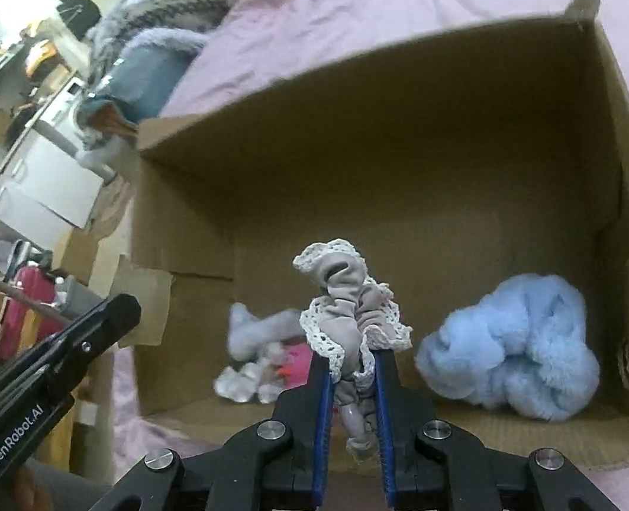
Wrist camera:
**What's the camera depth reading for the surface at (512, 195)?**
about 20.0 centimetres

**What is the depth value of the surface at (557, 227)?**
about 18.3 centimetres

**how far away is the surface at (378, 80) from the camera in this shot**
about 16.5 centimetres

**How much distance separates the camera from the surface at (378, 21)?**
about 51.0 centimetres

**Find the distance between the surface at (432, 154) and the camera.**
about 22.9 centimetres

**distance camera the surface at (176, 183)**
about 25.8 centimetres

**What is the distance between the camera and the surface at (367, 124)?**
about 21.1 centimetres

